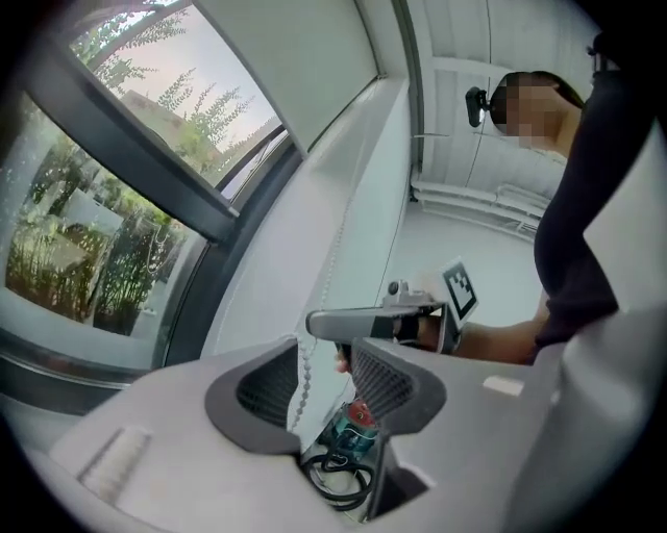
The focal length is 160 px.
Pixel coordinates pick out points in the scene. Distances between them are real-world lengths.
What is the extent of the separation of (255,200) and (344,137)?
0.347 metres

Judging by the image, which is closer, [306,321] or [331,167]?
[306,321]

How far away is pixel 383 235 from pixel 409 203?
1.700 meters

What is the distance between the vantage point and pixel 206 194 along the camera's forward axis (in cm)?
28.5

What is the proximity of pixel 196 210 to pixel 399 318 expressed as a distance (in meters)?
0.429

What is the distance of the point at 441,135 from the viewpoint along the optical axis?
1.070 metres

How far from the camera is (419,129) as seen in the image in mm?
1156

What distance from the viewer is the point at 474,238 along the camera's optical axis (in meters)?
1.502

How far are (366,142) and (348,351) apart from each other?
1.647 ft

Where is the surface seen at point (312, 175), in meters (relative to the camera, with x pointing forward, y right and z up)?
(0.399, -0.048, 0.242)

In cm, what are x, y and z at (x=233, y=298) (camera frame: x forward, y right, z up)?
(32.4, -21.9, -8.1)

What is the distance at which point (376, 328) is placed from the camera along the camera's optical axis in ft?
0.407

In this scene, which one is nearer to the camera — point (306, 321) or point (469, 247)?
point (306, 321)

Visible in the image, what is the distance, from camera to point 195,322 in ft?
0.992

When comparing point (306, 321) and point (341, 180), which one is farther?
point (341, 180)

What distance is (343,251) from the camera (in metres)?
0.326

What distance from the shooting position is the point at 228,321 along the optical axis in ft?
0.999
